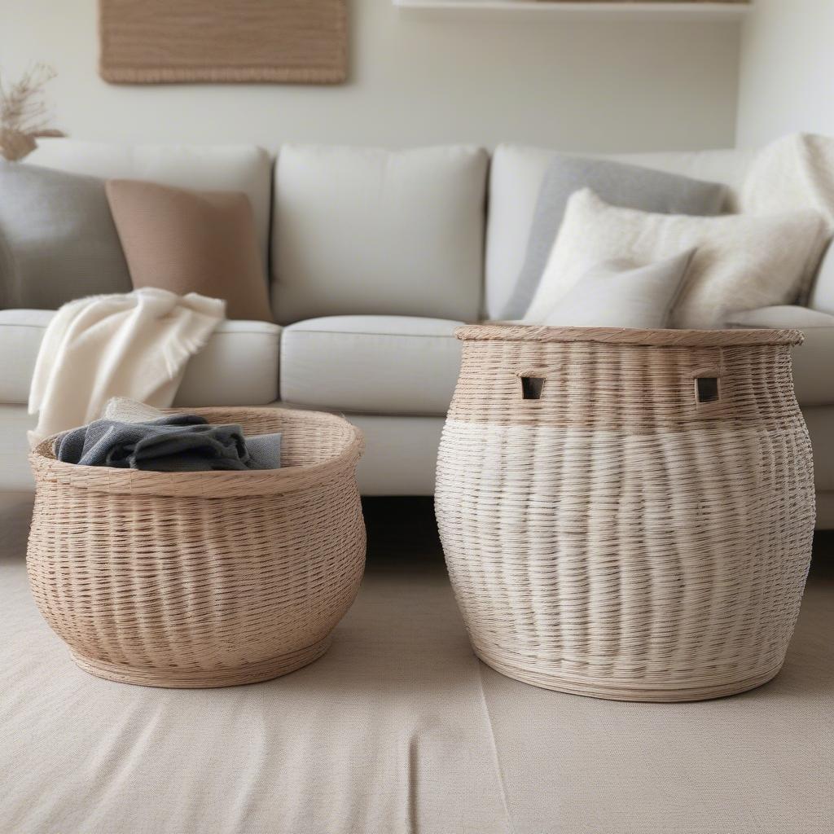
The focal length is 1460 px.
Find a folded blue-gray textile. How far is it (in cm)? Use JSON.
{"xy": [168, 446], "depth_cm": 222.7}
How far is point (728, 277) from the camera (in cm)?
286.6
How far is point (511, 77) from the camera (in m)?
3.94
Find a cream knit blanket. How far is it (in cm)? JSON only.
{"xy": [116, 354], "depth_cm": 274.2}
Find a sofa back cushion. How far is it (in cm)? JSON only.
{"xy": [528, 182], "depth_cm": 346.1}
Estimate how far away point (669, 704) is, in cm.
219.0
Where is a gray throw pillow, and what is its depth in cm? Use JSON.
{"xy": [614, 194], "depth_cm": 326.9}
